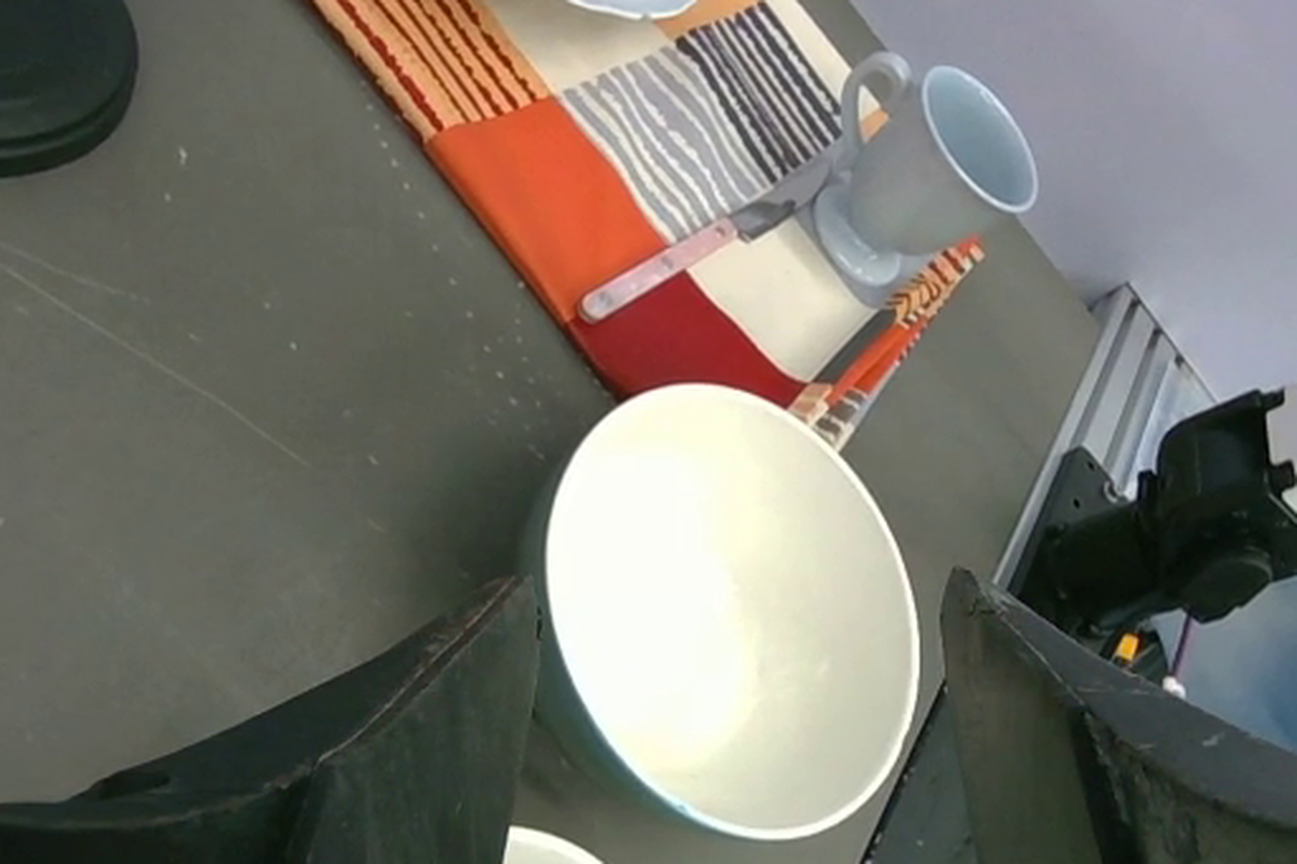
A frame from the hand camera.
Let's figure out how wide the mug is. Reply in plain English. The mug: about 4.6 inches.
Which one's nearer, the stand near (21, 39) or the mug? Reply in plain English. The stand is closest.
